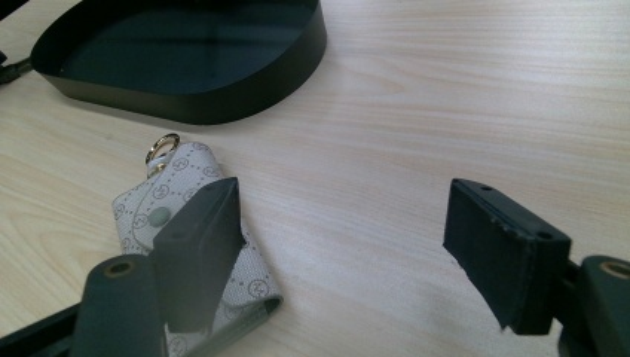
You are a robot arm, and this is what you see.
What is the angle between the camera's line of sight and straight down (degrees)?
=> 36
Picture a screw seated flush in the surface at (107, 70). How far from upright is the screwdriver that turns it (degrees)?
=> 2
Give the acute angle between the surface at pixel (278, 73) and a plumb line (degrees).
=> 0
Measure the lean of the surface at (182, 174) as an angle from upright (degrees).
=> 81
